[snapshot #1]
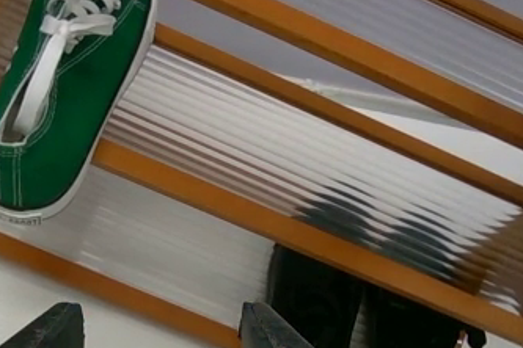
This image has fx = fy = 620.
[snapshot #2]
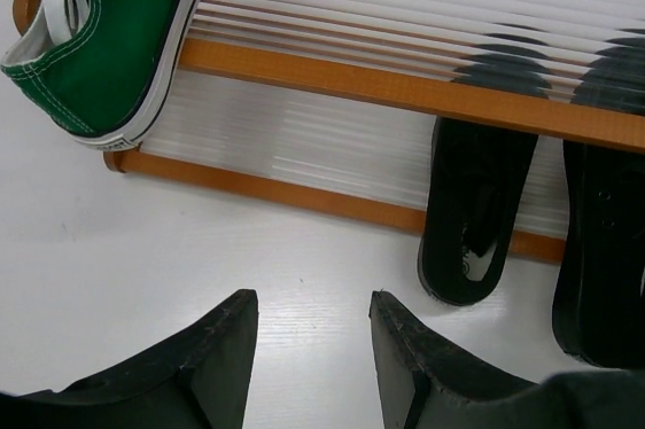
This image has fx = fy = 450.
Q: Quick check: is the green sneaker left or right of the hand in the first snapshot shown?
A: left
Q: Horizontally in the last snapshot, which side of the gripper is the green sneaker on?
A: left
